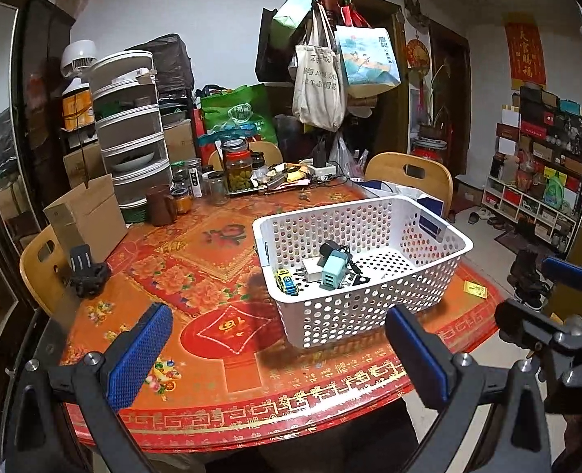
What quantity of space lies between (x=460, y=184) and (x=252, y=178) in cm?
291.5

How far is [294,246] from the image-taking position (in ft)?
1.552

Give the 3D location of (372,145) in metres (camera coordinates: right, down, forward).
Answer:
(0.458, -0.500, 1.278)

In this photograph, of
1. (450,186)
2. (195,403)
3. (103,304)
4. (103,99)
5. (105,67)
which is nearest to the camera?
(195,403)

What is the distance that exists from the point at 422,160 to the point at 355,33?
25.05 inches

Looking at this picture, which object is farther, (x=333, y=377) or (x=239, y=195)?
(x=239, y=195)

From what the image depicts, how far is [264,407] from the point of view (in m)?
0.263

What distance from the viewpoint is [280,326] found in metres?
0.383

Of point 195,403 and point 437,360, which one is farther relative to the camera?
point 195,403

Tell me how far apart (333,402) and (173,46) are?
1.475 m

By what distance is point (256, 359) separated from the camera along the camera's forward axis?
0.331 metres

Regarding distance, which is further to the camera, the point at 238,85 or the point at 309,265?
the point at 238,85

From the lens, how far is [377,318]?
0.326 meters

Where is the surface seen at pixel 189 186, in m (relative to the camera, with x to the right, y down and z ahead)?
(-0.359, -0.175, 0.826)

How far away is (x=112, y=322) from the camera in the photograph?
0.379 metres

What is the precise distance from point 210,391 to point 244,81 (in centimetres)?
169.6

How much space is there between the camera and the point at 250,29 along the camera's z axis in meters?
1.247

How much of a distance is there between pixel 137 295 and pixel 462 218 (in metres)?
2.793

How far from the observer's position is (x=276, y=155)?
50.95 inches

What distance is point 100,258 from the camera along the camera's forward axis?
53.4cm

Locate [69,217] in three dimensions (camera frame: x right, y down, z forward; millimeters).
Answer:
(-534, -43, 430)

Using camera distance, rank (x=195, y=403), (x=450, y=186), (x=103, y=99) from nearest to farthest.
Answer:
(x=195, y=403)
(x=103, y=99)
(x=450, y=186)

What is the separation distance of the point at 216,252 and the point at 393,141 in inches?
87.06
